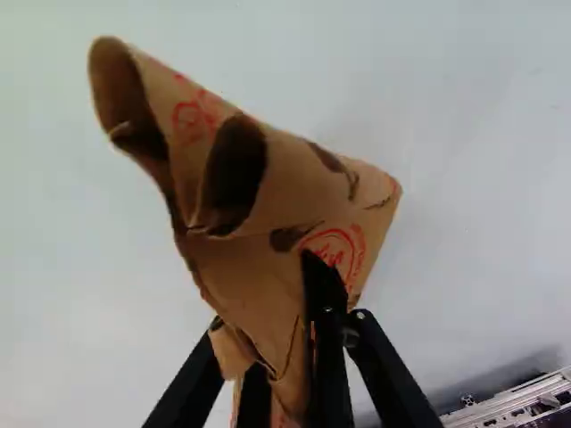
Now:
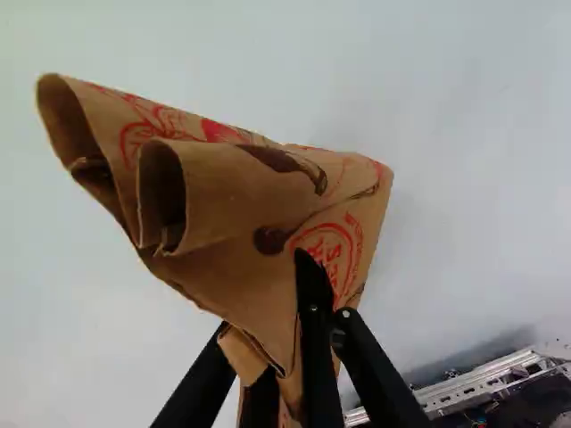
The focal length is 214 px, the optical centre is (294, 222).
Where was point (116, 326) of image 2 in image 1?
[94, 339]
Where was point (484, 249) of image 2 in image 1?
[511, 258]
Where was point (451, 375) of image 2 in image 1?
[469, 403]
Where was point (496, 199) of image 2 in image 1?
[527, 200]
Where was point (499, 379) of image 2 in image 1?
[525, 409]
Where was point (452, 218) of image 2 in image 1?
[475, 222]
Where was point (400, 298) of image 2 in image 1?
[411, 313]
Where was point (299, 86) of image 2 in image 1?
[295, 63]
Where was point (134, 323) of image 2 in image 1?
[112, 336]
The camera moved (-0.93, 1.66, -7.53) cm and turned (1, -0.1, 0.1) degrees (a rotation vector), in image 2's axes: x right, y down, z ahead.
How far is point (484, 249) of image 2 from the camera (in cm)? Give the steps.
Match in image 1: (511, 258)
Lens distortion: too large to triangulate
Depth ≈ 48.5 cm
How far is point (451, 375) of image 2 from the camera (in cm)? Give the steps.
Match in image 1: (469, 403)
Lens distortion: too large to triangulate
Depth ≈ 48.1 cm
